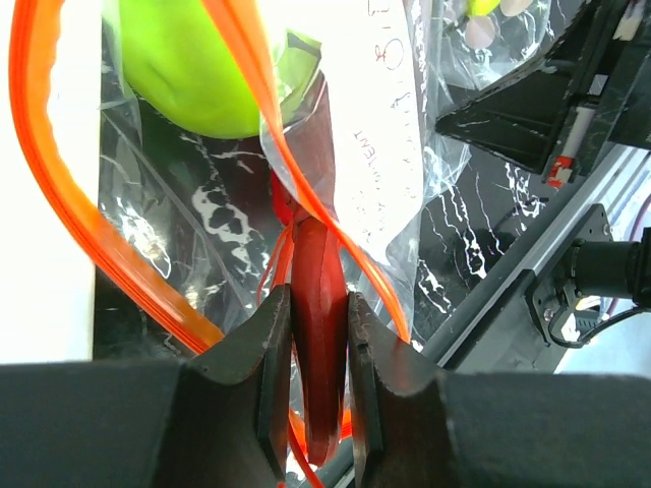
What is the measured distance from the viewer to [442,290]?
1.145ft

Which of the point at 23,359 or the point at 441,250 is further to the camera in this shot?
the point at 441,250

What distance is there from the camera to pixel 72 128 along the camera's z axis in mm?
191

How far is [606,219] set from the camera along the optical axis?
50.8 cm

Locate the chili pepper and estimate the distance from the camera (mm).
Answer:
(317, 264), 123 mm

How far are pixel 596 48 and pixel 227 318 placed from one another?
0.804 feet

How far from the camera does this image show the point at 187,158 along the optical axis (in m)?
0.229

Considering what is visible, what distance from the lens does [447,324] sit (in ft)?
1.169

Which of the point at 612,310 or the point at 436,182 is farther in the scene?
the point at 612,310

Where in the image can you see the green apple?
(183,61)

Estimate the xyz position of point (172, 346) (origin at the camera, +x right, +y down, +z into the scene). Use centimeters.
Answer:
(-8.8, 5.6, 22.4)

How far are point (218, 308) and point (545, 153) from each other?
0.723ft

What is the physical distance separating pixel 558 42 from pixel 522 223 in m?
0.243

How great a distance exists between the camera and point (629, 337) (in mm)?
566

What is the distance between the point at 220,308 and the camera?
239 mm

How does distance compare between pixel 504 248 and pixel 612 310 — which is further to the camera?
pixel 612 310

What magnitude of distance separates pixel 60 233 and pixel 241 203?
9.7 cm

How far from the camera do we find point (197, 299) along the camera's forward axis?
231 millimetres

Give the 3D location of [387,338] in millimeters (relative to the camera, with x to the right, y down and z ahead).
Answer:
(14, 21, 94)
